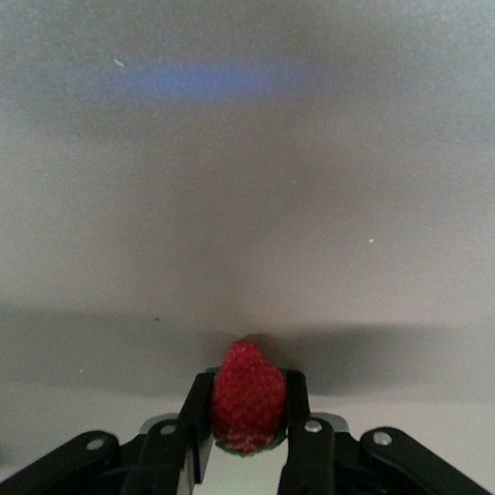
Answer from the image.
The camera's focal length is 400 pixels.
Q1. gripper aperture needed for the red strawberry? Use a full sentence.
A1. A gripper closing on the red strawberry needs an opening of about 0.025 m.

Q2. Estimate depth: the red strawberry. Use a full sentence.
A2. The distance between the camera and the red strawberry comes out to 0.136 m.

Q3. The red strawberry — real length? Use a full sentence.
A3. The length of the red strawberry is about 0.036 m.

